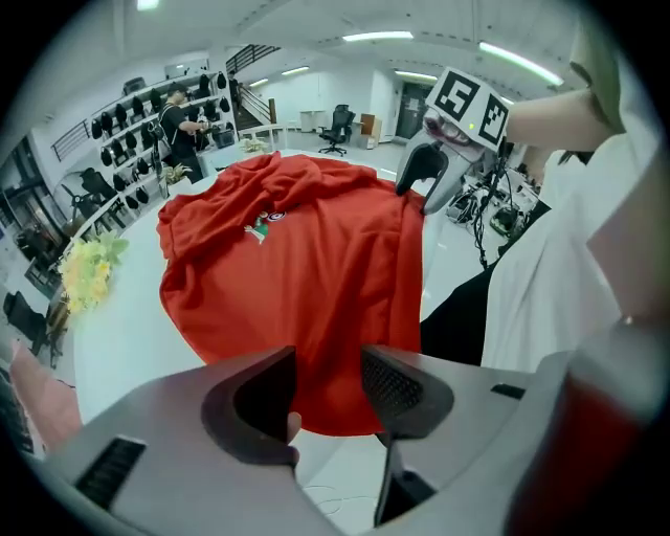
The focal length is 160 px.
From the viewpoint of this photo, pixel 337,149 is 323 cm away.
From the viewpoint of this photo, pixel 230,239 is 18 cm away.
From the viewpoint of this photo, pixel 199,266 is 15 cm away.
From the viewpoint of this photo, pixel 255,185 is 22 cm away.
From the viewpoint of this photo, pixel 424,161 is 21 cm away.
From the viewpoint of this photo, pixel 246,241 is 18 cm away.
